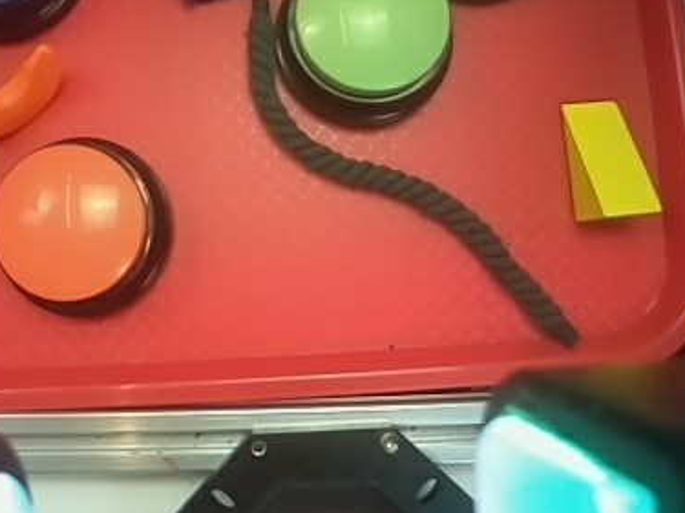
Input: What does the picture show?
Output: A red tray holds a dark twisted rope, round push buttons with orange and green tops, a yellow wedge-shaped block and a few partly visible items, with parts of a gripper at the bottom edge.
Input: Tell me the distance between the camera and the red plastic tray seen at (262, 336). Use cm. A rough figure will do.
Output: The camera is 31 centimeters from the red plastic tray seen at (262, 336).
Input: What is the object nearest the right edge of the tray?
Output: It is a yellow wedge-shaped block.
